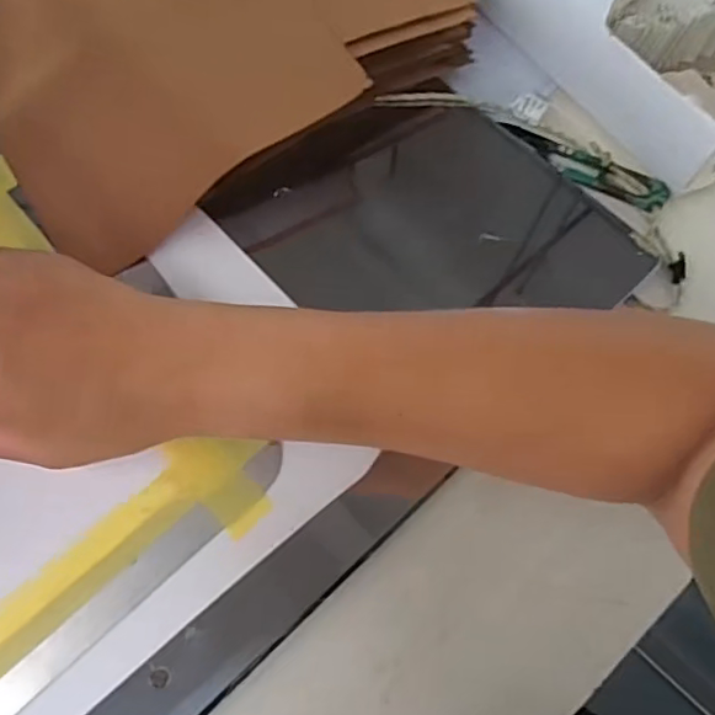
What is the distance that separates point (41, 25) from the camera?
1.302ft

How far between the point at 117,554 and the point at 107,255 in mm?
158

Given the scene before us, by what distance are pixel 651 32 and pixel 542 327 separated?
247mm

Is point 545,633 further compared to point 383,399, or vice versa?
point 545,633

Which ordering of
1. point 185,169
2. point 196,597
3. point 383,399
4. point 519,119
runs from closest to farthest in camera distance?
point 383,399, point 196,597, point 185,169, point 519,119

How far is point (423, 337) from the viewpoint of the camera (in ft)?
0.877

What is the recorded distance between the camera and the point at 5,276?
0.274 metres

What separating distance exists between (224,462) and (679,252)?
0.273m

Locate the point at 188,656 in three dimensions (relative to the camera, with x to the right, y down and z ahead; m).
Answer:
(-0.075, 0.133, 0.297)

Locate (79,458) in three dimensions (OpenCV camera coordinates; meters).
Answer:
(-0.118, 0.043, 0.284)

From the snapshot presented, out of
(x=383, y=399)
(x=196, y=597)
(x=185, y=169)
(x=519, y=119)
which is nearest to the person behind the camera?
(x=383, y=399)

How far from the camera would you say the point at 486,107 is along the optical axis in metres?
0.419

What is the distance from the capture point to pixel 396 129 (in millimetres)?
451

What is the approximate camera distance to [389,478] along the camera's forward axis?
0.326 meters

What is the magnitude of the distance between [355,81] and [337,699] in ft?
0.991

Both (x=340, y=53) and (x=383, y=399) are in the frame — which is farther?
(x=340, y=53)

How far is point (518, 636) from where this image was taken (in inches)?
12.66

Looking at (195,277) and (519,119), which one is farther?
(519,119)

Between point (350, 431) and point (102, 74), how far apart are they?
24.9 centimetres

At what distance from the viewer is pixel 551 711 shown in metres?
0.307

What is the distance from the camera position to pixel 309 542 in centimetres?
31.6

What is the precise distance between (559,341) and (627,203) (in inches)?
7.09

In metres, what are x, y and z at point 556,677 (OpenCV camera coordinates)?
(0.090, 0.146, 0.314)
